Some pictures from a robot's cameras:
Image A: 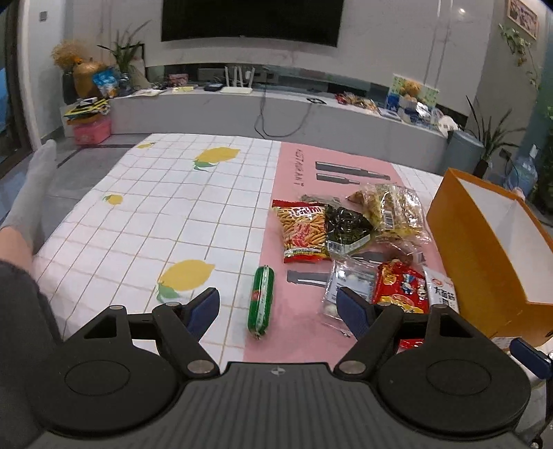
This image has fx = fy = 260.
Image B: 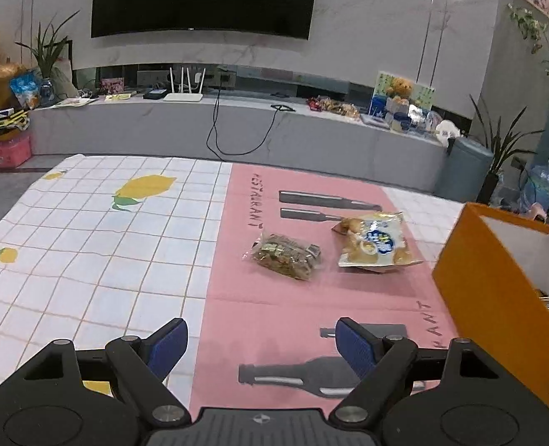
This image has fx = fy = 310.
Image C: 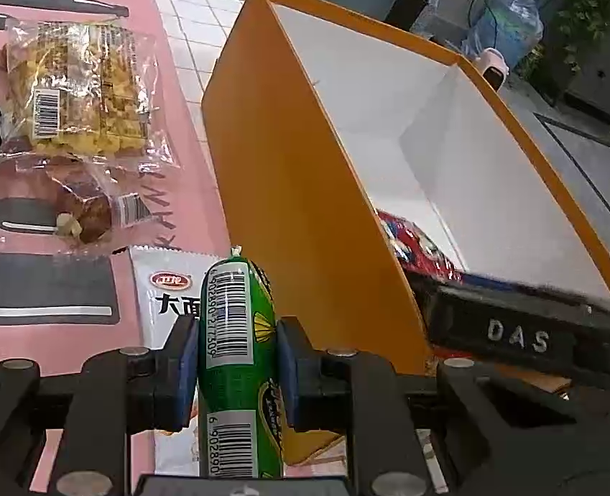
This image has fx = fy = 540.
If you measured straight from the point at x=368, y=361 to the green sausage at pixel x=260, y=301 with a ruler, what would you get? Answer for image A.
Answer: 20 centimetres
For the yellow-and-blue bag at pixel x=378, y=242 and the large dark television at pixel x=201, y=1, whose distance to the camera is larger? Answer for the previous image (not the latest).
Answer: the large dark television
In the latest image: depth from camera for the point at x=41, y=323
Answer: 23 centimetres
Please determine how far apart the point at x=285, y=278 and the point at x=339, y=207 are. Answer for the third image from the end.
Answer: 13 centimetres
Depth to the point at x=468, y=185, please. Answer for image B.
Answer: 143 centimetres
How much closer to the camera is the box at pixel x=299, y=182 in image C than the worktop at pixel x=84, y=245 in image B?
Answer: 7 centimetres
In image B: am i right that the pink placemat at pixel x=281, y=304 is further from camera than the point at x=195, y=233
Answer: no
